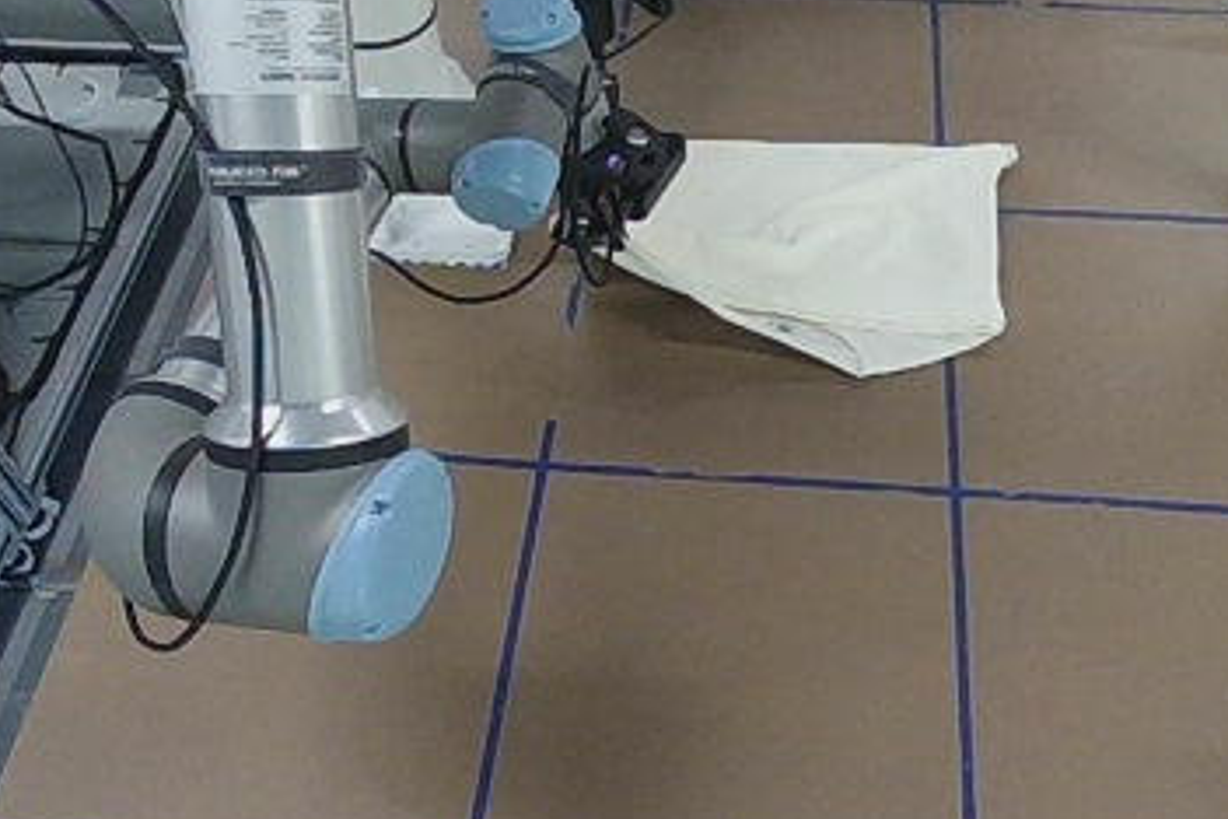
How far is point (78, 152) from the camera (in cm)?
261.1
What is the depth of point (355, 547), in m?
0.717
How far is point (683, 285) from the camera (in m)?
1.316
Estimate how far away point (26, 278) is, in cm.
241.3
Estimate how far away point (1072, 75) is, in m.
1.613
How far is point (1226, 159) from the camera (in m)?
1.515
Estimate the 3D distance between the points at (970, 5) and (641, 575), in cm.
97.3
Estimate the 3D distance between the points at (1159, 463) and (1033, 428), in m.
0.125
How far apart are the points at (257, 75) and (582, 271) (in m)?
0.751
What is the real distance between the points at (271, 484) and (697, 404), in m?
0.637
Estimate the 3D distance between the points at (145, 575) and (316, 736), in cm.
37.0
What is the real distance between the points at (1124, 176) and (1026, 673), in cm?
68.5
